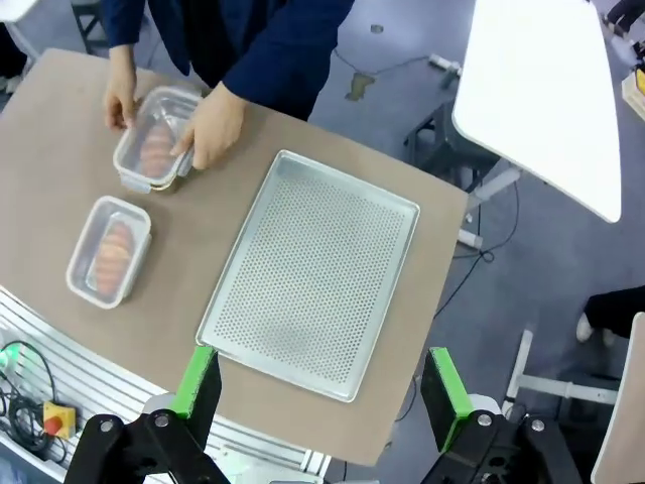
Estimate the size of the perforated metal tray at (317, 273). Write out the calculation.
Actual span ≈ 40.9 cm
Edges: (271, 375), (351, 175)
Span in the image = √((351 - 271)² + (375 - 175)²) = 215 px
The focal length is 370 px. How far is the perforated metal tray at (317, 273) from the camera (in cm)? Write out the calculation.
Depth = focal length · actual span / span in the image = 370 · 40.9 / 215 = 70.4 cm
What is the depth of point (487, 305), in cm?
164.0
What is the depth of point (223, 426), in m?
0.722
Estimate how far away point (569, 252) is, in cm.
175.9
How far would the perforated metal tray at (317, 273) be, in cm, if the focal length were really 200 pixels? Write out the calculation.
Depth = focal length · actual span / span in the image = 200 · 40.9 / 215 = 38.0 cm
